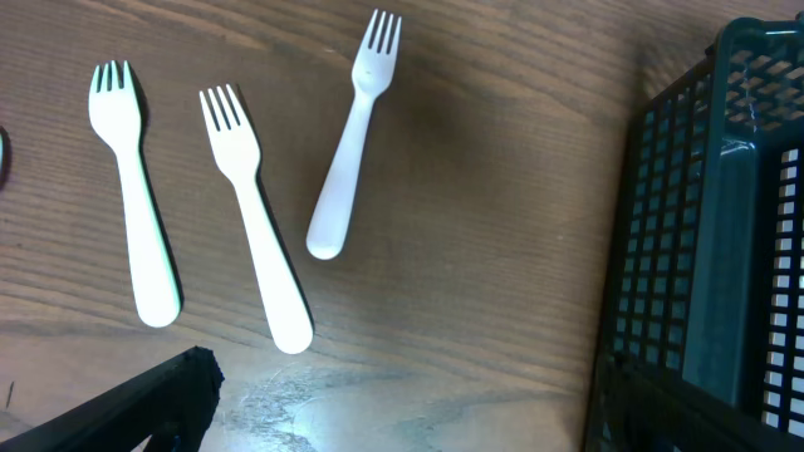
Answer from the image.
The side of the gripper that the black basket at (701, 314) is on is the right.
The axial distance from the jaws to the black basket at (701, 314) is 79 mm.
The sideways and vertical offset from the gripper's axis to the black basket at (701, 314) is 137 mm right and 46 mm down.
